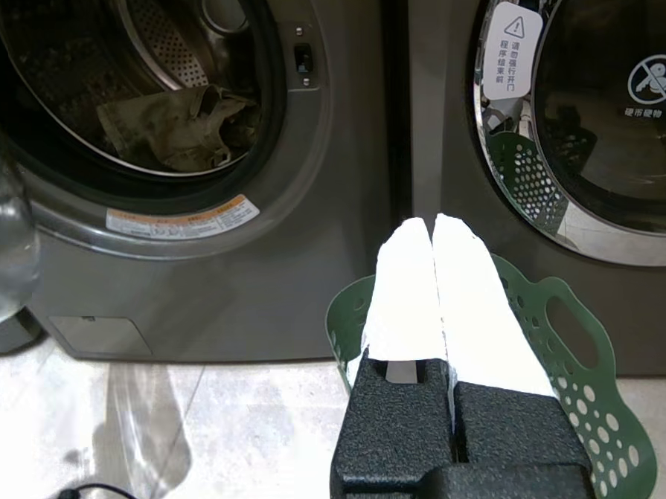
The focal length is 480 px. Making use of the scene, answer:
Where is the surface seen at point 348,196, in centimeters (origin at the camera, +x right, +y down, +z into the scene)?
(2.5, -7.7, 70.6)

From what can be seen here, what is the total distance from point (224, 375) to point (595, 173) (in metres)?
0.76

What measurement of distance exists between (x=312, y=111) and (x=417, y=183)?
0.568 ft

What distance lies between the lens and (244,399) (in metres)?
0.93

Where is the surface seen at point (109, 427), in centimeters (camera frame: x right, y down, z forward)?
(-40.2, 32.3, 92.7)

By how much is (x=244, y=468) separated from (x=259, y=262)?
348 millimetres

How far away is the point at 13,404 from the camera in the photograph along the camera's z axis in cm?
99.4

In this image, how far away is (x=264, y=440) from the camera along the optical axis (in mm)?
862

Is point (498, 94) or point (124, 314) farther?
point (124, 314)

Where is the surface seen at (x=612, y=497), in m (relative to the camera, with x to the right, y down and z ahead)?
(0.320, 0.284, 0.514)

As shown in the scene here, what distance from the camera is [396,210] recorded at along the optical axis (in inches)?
29.42

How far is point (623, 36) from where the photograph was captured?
1.556ft

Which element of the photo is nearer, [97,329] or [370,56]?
[370,56]

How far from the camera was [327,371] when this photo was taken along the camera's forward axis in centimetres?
94.9

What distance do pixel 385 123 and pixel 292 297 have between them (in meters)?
0.35

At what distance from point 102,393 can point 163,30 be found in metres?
0.77

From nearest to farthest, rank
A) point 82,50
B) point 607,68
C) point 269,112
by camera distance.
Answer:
point 607,68, point 269,112, point 82,50

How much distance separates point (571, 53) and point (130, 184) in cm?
68.2

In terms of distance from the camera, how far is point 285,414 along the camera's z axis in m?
0.89

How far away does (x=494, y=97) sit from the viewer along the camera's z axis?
1.767 ft

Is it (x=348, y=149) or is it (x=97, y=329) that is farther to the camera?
(x=97, y=329)

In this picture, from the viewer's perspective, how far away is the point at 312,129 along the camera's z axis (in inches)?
26.47

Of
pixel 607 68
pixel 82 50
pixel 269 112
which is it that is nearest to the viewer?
pixel 607 68
